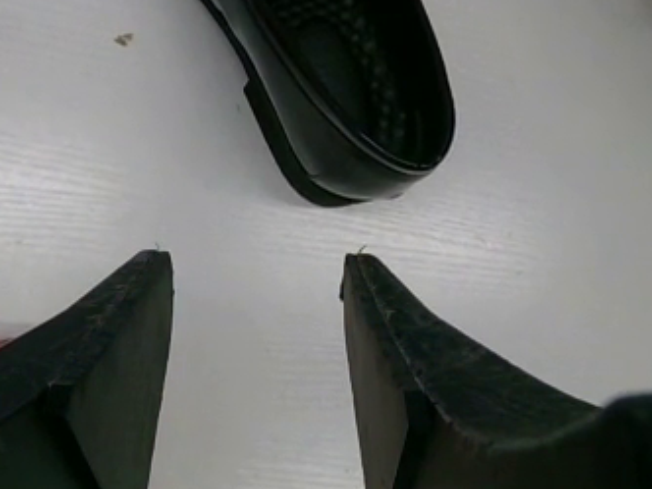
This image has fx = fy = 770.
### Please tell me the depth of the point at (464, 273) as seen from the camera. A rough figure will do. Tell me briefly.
From where the picture was taken, the point at (464, 273) is about 45 centimetres away.

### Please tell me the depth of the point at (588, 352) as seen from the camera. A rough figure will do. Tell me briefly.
From where the picture was taken, the point at (588, 352) is about 47 centimetres away.

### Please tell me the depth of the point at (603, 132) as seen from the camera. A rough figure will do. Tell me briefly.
From where the picture was taken, the point at (603, 132) is about 48 centimetres away.

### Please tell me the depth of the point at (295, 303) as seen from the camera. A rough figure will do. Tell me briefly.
From where the picture was taken, the point at (295, 303) is about 42 centimetres away.

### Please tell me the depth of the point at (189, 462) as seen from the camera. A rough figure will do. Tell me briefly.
From where the picture was taken, the point at (189, 462) is about 40 centimetres away.

